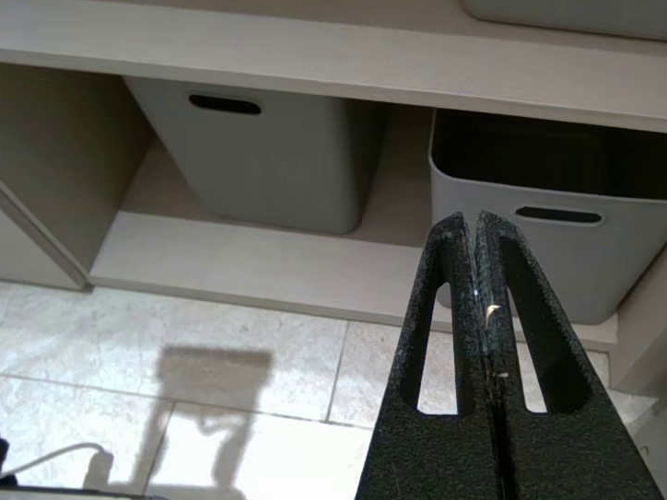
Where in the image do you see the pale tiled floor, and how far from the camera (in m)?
(107, 352), 0.858 m

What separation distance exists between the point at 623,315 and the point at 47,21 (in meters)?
0.673

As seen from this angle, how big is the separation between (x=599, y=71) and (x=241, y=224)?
56.7 cm

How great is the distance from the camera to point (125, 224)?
90.9cm

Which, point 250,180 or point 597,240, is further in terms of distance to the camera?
point 250,180

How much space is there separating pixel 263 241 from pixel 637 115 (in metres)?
0.562

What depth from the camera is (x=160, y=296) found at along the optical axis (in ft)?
2.925

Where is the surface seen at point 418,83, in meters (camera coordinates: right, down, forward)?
(0.065, -0.127, 0.450)

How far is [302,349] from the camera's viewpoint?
2.709 feet

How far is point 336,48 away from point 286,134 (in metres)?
0.207

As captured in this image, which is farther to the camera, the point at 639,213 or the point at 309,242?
the point at 309,242

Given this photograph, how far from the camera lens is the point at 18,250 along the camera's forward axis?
813mm

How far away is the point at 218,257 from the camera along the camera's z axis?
0.867m

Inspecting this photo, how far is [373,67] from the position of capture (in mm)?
464

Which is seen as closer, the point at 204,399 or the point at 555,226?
the point at 555,226

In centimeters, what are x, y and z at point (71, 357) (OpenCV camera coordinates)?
(-34.5, 14.4, 86.0)

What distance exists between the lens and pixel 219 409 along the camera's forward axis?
31.43 inches

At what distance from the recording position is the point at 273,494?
73.6cm
